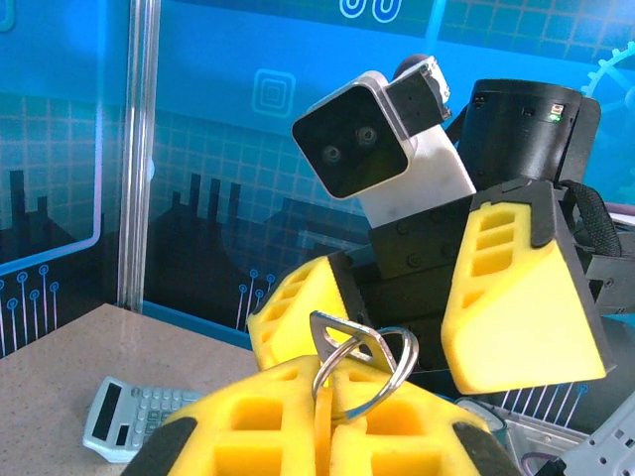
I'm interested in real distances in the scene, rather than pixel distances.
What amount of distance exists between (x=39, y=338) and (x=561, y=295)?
31.50 inches

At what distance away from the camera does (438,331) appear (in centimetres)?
16.3

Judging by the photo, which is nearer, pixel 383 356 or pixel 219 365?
pixel 383 356

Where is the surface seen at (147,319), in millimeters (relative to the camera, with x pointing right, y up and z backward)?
(-343, -166, -774)

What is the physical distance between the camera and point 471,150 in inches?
8.10

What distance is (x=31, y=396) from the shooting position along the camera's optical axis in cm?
54.1

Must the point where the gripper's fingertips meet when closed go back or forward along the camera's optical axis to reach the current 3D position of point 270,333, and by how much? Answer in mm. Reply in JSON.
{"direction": "forward", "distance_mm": 38}

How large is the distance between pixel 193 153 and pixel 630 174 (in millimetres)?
734

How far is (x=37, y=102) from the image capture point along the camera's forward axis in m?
0.557

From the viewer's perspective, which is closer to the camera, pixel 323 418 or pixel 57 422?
pixel 323 418

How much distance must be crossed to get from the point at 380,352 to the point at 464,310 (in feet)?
0.080

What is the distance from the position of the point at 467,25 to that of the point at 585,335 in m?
0.622

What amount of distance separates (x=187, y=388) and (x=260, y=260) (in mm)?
264

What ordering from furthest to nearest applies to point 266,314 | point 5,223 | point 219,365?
point 219,365 > point 5,223 > point 266,314

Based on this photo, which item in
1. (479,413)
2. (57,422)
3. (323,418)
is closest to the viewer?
(323,418)

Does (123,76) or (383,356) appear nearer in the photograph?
(383,356)

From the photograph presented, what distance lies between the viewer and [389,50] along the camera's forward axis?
61.3 cm

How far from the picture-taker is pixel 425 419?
6.3 cm

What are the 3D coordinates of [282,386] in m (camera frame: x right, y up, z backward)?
(-0.007, -0.029, -0.075)

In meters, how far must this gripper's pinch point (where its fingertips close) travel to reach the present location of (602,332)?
0.072

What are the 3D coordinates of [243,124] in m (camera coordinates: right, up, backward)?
(-0.135, 0.206, -0.704)

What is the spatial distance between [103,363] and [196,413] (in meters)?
0.680

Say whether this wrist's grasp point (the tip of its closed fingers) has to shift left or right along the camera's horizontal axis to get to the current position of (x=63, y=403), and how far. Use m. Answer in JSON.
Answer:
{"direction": "left", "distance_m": 0.361}

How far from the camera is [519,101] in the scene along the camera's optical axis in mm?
191

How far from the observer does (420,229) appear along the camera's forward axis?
0.532 ft

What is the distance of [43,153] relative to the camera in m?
0.585

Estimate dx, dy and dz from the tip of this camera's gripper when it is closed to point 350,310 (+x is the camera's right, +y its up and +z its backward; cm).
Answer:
(1.3, 0.2, -7.5)
